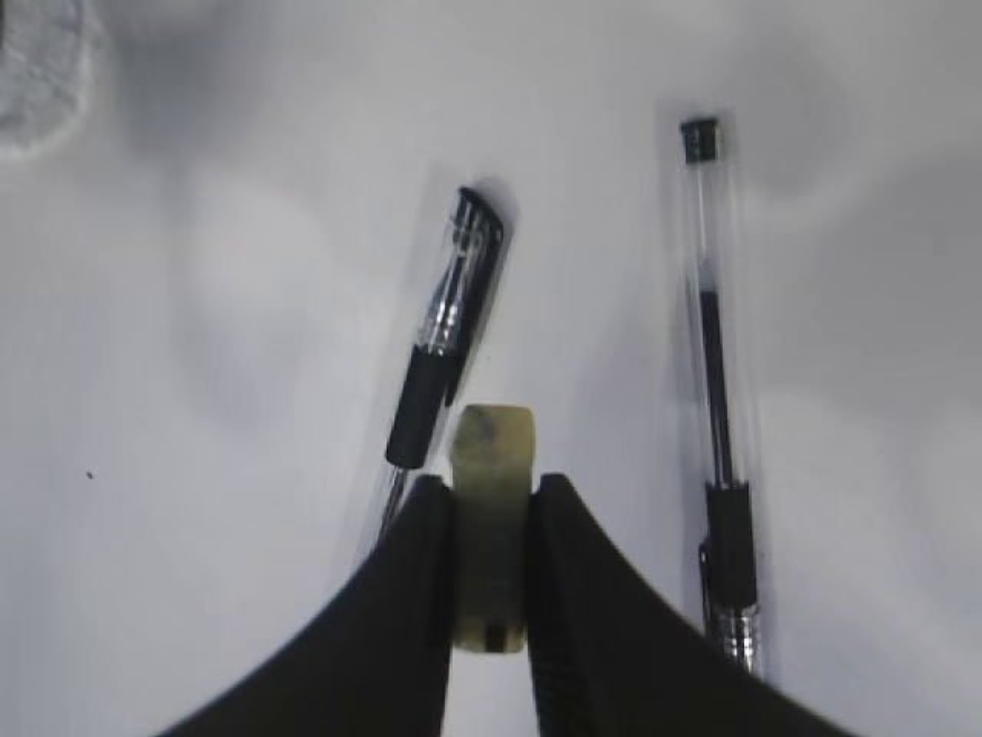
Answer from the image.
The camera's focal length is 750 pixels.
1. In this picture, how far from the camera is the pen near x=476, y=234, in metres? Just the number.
0.173
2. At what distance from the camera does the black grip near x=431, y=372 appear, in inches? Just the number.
7.1
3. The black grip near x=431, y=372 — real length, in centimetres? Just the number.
2.9
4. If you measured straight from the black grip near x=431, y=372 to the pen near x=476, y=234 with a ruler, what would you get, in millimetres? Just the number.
35
